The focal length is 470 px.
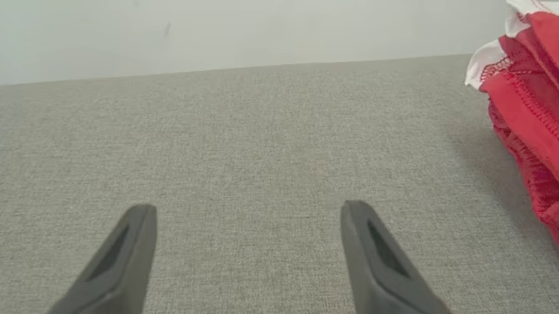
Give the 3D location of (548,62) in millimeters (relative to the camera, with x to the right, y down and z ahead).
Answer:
(124, -43, 221)

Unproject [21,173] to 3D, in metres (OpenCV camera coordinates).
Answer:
(-0.164, 0.010, 0.290)

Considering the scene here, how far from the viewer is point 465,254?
219mm

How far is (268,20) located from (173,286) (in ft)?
1.523

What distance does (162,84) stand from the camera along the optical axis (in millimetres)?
429

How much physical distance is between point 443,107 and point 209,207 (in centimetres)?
19.6

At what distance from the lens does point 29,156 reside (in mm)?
309

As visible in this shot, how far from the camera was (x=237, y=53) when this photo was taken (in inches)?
24.65

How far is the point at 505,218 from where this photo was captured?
9.38 inches

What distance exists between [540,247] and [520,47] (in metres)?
0.099

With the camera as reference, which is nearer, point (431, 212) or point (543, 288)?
point (543, 288)

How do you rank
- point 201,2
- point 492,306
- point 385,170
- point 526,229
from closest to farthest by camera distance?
point 492,306 < point 526,229 < point 385,170 < point 201,2

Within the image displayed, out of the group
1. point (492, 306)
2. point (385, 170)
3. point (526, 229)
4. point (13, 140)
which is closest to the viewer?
point (492, 306)

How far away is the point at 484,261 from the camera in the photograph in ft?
0.704

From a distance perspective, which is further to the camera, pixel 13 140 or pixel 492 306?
pixel 13 140

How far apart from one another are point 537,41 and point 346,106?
150 millimetres

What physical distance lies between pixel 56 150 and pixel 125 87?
5.13 inches

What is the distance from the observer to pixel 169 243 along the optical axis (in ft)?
0.758

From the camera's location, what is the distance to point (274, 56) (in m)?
0.629

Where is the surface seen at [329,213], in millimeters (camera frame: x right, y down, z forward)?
(26, 30, 244)

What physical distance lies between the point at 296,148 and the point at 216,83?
0.149 m

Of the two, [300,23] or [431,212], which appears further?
[300,23]

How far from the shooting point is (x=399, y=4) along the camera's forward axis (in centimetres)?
60.4
